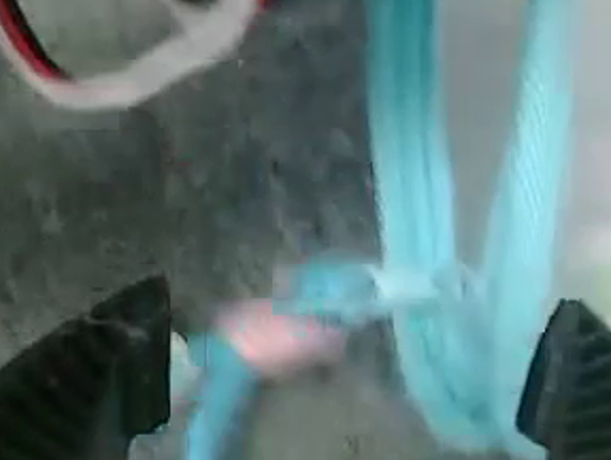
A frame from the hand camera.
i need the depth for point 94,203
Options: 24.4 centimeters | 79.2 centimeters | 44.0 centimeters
24.4 centimeters

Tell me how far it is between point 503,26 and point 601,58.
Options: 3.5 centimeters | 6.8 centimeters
3.5 centimeters

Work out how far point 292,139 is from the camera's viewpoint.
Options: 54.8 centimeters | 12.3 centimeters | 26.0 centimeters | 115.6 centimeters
26.0 centimeters

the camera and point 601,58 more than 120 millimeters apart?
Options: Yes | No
Yes

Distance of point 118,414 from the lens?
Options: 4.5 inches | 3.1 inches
4.5 inches

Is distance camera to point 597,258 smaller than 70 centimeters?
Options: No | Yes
Yes

